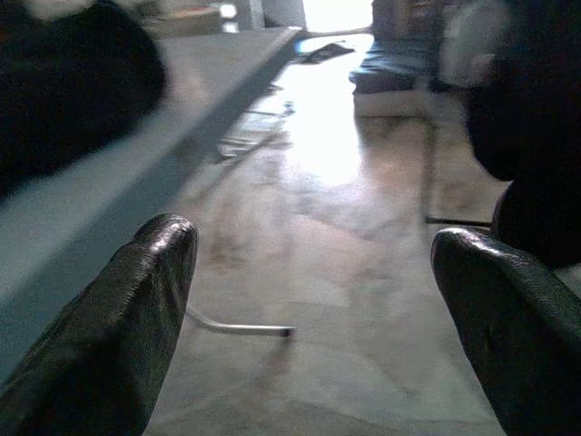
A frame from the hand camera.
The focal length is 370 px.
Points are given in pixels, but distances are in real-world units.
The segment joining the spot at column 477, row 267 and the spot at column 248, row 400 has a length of 894 mm.
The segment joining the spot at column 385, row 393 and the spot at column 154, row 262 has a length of 897 mm.
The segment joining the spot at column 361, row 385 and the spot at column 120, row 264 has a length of 897 mm.
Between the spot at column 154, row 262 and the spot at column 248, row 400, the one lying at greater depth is the spot at column 248, row 400.
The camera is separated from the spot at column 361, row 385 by 858 mm.
